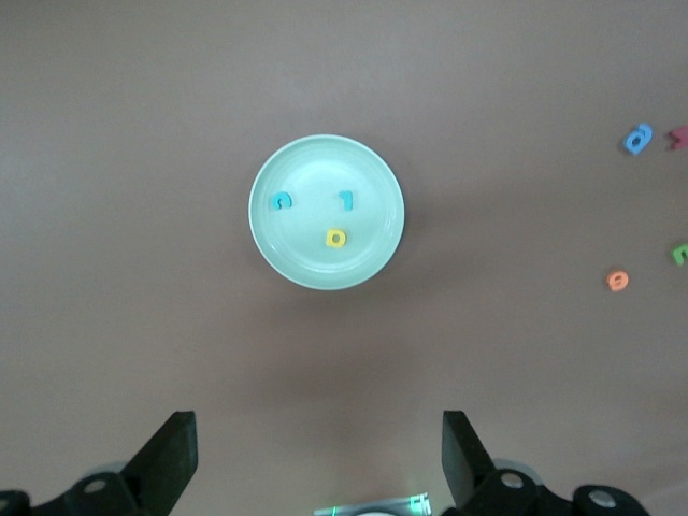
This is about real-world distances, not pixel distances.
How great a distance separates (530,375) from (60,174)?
70.9 centimetres

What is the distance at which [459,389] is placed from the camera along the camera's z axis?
61.9 cm

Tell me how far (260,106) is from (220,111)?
51 mm

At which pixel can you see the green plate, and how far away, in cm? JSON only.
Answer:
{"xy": [313, 259], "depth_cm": 56.1}

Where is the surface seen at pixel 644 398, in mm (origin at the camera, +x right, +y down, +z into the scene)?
(444, 202, 617)

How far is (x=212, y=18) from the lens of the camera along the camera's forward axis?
0.489 metres

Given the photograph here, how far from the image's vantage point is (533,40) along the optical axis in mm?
489

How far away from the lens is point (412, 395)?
2.045 ft

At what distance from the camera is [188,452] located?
0.472ft

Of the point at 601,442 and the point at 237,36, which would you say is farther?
the point at 601,442

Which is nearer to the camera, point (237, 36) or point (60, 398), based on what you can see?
point (237, 36)

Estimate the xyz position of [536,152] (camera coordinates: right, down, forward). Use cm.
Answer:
(24.0, -14.0, 52.3)

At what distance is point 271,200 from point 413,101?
216mm

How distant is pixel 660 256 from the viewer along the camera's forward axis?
557 millimetres

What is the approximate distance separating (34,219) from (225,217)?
0.263 m

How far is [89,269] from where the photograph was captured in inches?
22.84

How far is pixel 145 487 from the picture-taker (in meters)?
0.114

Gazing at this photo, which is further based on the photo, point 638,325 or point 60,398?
point 60,398
